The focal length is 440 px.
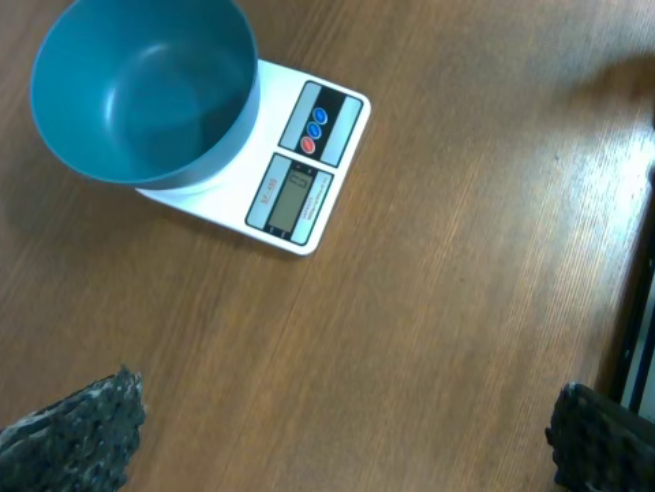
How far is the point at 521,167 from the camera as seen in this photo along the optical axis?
37.7 cm

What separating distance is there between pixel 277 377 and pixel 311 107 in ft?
0.764

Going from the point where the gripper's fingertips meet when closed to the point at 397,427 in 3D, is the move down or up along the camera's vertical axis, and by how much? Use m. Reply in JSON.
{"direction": "down", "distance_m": 0.109}

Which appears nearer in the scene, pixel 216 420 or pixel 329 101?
pixel 216 420

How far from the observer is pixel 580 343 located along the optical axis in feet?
1.119

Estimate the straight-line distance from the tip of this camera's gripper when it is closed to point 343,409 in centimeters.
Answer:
27.6

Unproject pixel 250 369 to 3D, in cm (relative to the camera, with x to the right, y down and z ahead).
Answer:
(-6.3, 10.2, 37.0)

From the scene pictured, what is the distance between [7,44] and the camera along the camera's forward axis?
47.6 cm

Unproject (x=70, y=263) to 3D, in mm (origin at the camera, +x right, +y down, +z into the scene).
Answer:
(-231, 15, 412)

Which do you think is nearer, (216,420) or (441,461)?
(441,461)

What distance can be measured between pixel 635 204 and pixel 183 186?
0.370m

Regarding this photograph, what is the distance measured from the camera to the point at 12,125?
0.453m

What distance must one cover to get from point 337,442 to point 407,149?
253mm

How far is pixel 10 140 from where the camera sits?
449 millimetres

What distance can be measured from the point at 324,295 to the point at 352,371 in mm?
66

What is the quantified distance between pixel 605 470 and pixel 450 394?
11.10 inches

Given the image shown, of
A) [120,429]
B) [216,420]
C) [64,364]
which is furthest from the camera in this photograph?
[64,364]

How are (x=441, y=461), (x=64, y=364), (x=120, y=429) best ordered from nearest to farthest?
(x=120, y=429) → (x=441, y=461) → (x=64, y=364)

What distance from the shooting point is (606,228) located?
0.357 meters

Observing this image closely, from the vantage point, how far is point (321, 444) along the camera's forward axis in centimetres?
35.0

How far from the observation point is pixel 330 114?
390 millimetres

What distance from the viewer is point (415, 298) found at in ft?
1.197

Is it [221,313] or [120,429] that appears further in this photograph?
[221,313]

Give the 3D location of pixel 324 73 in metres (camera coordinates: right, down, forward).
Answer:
(-0.003, -0.164, 0.421)

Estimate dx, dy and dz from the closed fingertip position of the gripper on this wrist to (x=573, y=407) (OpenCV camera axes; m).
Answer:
(0.047, 0.000, -0.006)

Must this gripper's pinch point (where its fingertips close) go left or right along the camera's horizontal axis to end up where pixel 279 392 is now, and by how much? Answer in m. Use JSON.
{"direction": "left", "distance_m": 0.044}

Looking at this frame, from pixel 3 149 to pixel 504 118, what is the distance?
478 mm
